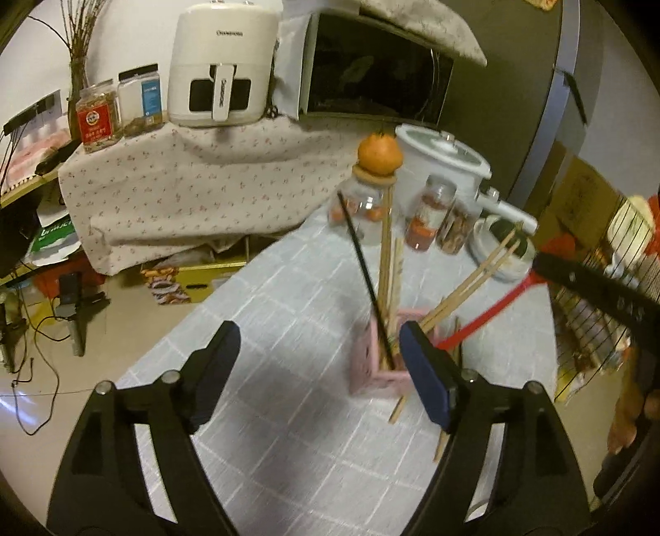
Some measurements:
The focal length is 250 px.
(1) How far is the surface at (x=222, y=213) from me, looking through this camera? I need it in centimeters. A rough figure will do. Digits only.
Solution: 55
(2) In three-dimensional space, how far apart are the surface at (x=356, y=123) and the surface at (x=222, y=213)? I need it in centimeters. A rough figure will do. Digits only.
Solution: 40
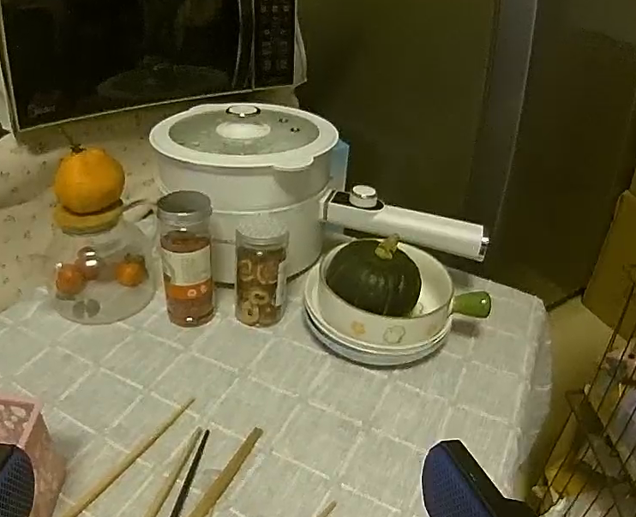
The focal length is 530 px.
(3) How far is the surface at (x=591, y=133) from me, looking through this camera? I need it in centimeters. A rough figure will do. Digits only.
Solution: 83
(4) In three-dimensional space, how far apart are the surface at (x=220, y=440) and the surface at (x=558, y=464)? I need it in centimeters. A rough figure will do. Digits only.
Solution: 47
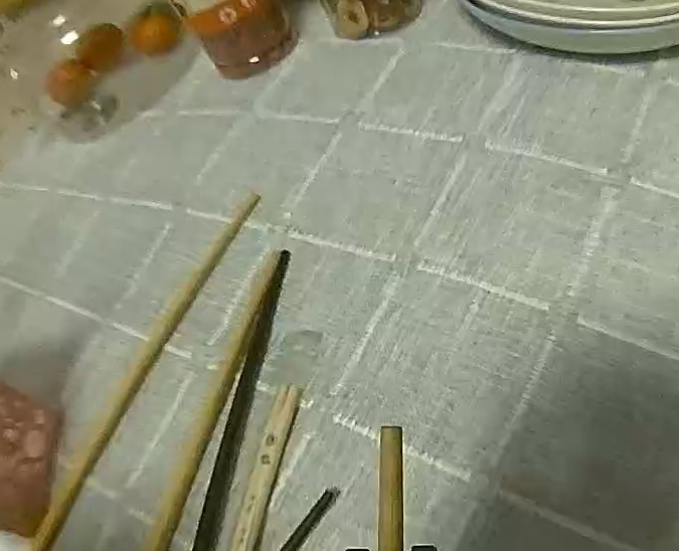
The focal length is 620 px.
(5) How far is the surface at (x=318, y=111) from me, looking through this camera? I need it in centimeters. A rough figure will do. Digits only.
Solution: 33
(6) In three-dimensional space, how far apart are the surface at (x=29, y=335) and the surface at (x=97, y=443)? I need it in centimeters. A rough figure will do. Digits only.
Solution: 10
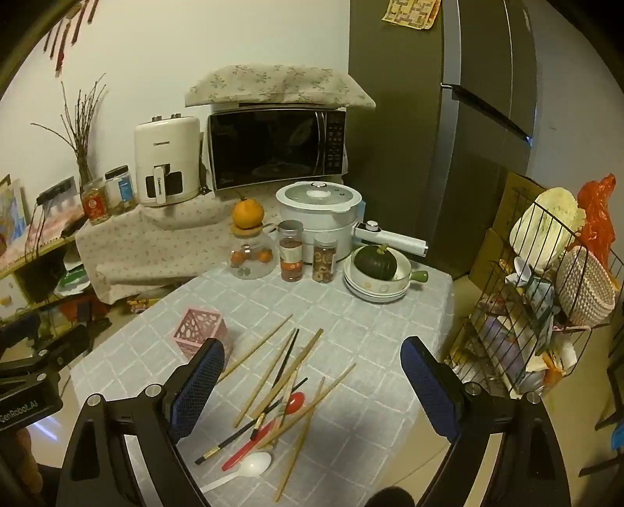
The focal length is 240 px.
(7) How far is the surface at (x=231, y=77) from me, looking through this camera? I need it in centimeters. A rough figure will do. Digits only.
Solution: 45
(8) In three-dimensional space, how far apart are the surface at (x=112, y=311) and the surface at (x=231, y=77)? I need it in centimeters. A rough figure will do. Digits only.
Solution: 102
